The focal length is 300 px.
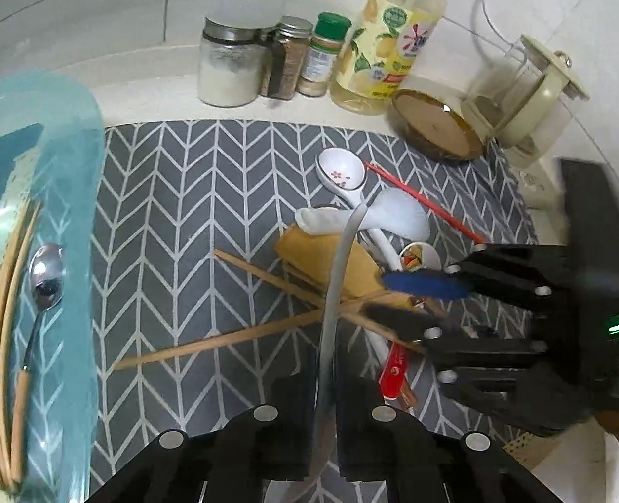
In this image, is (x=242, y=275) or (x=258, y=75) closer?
(x=242, y=275)

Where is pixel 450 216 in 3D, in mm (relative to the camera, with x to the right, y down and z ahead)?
(155, -41, 310)

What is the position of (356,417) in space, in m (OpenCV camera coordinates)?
(0.013, 0.046, 0.076)

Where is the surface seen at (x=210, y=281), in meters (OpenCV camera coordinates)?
(-0.072, 0.021, 0.211)

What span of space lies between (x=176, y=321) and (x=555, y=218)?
0.554 m

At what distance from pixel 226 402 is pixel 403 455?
148 millimetres

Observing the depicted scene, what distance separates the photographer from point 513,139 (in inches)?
11.68

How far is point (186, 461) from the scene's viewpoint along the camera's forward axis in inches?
2.38

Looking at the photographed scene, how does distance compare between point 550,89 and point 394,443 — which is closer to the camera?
point 394,443

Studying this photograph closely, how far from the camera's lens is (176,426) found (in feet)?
0.520

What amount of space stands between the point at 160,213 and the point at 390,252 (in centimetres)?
19.0

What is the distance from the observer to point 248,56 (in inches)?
10.40

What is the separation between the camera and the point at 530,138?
0.389 metres

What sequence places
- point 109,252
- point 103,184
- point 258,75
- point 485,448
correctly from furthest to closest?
point 258,75 > point 103,184 > point 109,252 > point 485,448

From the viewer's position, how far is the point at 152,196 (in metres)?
0.234

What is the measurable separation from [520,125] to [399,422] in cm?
36.4

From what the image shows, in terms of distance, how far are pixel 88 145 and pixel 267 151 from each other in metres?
0.188

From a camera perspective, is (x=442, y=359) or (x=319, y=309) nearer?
(x=442, y=359)

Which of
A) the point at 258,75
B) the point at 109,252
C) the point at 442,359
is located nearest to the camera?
the point at 442,359

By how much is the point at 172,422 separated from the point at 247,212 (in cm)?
17.0

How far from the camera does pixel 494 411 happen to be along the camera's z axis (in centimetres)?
10.9

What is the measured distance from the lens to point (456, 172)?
1.198 ft

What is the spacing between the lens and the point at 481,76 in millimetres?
411
